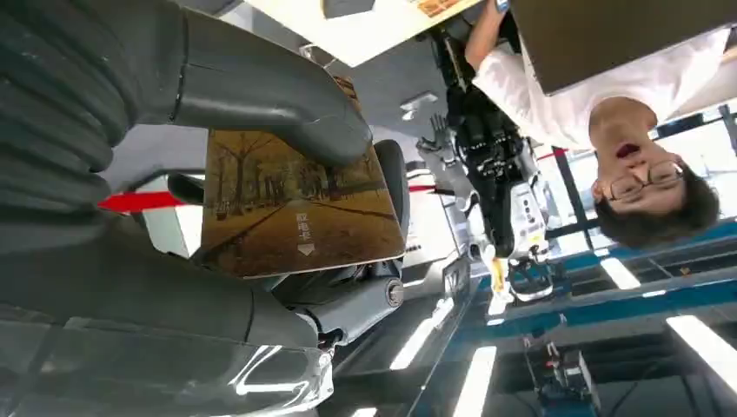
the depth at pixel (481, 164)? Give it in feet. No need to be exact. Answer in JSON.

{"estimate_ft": 7}

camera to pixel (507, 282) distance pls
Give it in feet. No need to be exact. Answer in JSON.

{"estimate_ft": 7}

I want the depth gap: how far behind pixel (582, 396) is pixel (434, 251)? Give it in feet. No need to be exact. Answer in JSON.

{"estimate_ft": 19}

